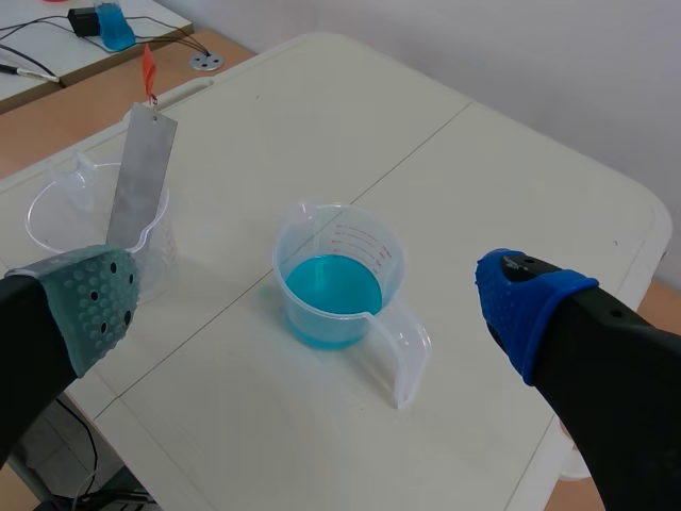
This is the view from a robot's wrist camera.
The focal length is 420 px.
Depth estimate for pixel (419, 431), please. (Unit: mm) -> 304 mm
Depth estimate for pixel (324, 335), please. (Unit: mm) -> 300 mm
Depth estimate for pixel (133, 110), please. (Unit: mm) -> 301 mm
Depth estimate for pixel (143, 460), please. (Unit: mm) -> 277 mm
